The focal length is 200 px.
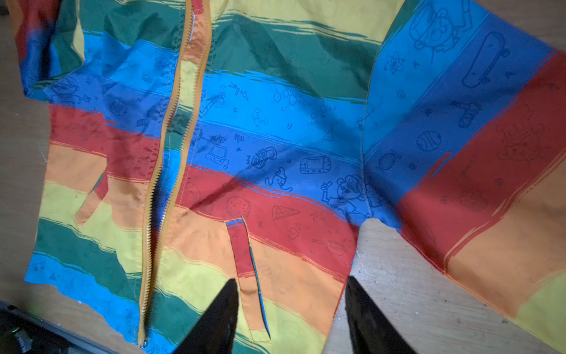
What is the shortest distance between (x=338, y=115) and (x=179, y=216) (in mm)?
218

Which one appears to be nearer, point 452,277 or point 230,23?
point 452,277

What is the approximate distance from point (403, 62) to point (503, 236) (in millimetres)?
161

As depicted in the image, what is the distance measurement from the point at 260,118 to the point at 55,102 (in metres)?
0.344

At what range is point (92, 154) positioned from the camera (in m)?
0.287

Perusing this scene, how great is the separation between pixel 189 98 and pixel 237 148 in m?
0.088

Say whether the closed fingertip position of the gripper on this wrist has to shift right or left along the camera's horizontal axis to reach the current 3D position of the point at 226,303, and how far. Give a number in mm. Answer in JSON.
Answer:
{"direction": "left", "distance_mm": 24}

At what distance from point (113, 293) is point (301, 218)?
293 mm

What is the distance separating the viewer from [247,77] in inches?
8.73

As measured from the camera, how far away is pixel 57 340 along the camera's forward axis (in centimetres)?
32.5

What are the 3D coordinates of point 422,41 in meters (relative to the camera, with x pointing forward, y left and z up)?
(0.179, -0.128, 0.113)

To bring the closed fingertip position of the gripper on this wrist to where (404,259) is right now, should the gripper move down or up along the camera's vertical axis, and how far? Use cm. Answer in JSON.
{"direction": "down", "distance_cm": 2.3}

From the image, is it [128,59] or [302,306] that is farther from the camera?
[128,59]

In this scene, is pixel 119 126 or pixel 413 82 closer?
pixel 413 82

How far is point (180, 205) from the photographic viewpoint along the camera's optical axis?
0.814 feet

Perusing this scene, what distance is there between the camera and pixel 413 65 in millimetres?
181

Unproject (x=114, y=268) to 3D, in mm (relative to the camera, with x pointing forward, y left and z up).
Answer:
(278, 235, -121)

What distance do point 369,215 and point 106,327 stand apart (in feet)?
1.347

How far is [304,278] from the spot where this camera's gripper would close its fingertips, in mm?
127

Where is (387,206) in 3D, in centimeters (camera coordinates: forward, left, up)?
(17.7, -9.5, -2.5)

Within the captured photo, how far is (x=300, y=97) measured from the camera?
0.678ft

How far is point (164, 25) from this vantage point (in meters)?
0.248

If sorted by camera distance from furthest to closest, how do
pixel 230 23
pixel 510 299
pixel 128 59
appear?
1. pixel 128 59
2. pixel 230 23
3. pixel 510 299

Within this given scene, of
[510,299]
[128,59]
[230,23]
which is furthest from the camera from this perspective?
[128,59]

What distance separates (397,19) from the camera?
18.2 cm

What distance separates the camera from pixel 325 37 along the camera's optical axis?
19.8 cm

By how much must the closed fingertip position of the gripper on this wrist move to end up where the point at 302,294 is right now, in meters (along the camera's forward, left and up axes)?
(0.115, -0.021, -0.066)
